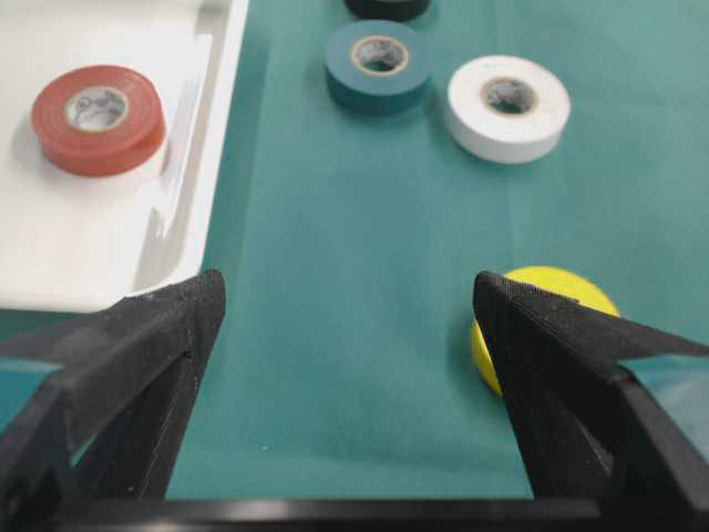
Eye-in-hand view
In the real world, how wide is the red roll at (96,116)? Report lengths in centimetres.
Best guess: 7 centimetres.

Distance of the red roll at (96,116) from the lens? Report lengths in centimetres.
Around 43 centimetres.

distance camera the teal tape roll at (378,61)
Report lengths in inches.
19 inches, roughly.

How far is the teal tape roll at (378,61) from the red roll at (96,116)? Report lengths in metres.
Around 0.19 metres.

